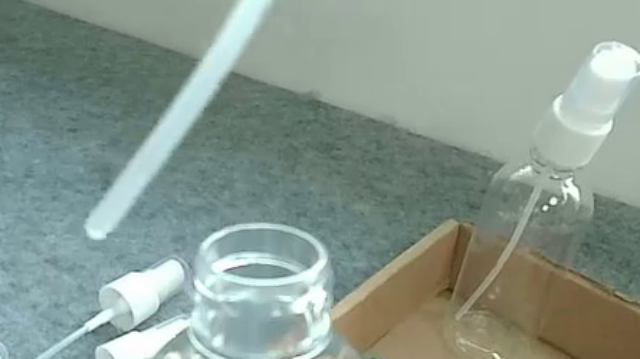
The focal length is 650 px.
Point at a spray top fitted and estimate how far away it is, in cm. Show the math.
Position in the image: (570, 137)
Endpoints: (567, 89), (613, 120)
Span in the image = √((613 − 567)² + (120 − 89)²) = 55 px
Real span ≈ 1.9 cm
Distance = focal length × real span / span in the image = 650 × 1.9 / 55 = 22.5 cm
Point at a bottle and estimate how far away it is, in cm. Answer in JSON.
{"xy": [537, 210], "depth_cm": 25.1}
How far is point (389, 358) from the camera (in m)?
0.29
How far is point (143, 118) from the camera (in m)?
0.45
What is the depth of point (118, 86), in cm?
48.8
